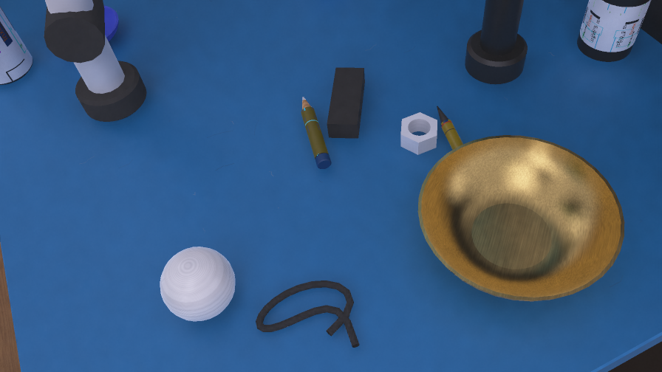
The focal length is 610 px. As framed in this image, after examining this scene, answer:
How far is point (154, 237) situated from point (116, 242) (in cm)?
3.9

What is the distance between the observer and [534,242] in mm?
576

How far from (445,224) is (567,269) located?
11.6cm

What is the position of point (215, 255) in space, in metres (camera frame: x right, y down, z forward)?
(-0.103, 0.062, 0.538)

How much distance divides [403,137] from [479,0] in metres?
0.276

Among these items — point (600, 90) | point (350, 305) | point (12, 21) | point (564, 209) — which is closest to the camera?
point (350, 305)

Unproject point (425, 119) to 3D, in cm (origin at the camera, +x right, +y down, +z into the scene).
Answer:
(10.3, -7.2, 65.9)

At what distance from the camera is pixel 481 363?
51.5 centimetres

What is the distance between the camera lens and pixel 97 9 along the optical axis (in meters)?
0.650

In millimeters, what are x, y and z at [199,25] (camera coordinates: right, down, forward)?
(-179, -220, 827)

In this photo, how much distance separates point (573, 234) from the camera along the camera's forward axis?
1.872 feet

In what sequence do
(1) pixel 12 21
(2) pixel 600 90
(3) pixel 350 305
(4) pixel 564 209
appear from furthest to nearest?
(1) pixel 12 21
(2) pixel 600 90
(4) pixel 564 209
(3) pixel 350 305

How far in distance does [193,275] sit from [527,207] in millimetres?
328

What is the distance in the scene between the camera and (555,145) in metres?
0.589

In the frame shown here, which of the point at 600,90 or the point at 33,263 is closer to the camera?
the point at 33,263

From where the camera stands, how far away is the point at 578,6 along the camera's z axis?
2.561ft

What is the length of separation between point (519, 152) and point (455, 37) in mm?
225

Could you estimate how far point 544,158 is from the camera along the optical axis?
1.963 ft

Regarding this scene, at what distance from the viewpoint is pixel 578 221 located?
0.574 metres

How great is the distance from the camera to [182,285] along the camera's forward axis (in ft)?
1.690

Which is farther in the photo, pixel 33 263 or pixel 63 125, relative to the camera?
pixel 63 125

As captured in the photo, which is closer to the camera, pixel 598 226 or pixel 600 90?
pixel 598 226

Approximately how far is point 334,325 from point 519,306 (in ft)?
0.546
